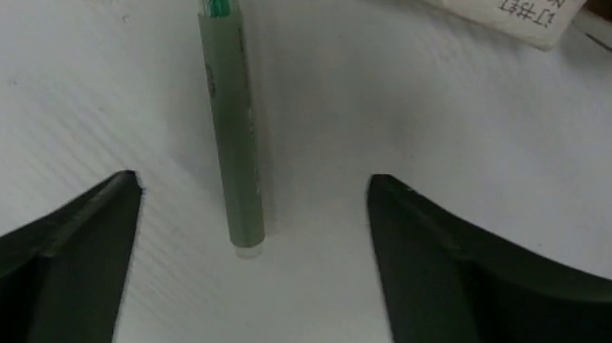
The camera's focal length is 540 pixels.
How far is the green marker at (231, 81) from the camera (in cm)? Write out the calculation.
Actual size ~ 1.0 cm
Endpoints: (209, 84), (247, 79)
Size in the image = sqrt((247 - 209)**2 + (84 - 79)**2) = 38 px
Distance from the camera = focal length * actual size / size in the image = 540 * 1.0 / 38 = 14.2 cm
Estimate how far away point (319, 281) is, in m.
0.188
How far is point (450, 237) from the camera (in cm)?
9.4
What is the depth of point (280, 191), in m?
0.171
